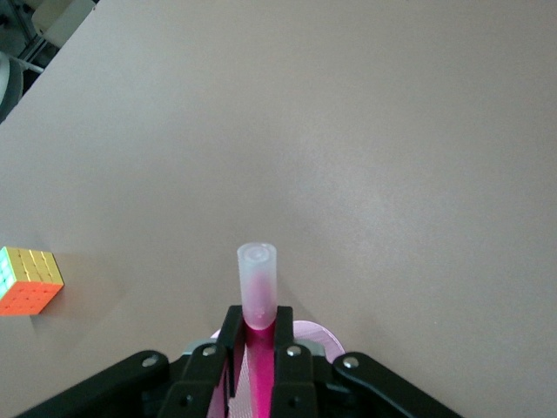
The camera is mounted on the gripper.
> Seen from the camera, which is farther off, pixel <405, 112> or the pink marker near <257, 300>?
pixel <405, 112>
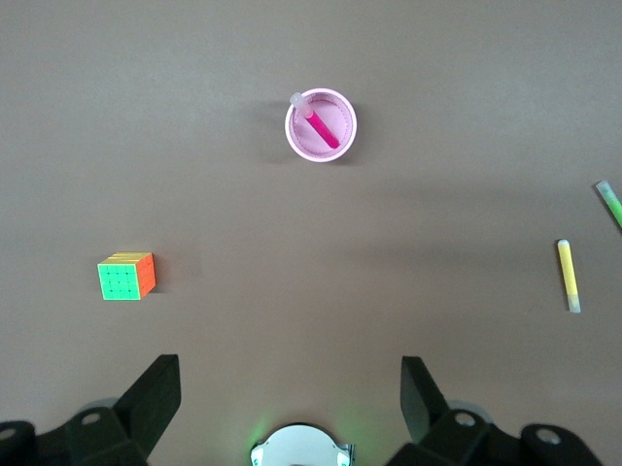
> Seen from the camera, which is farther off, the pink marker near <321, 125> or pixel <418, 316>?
pixel <418, 316>
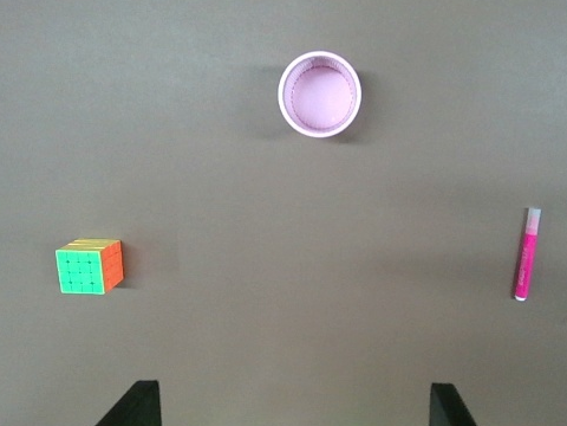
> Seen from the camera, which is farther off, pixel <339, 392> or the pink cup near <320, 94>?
pixel <339, 392>
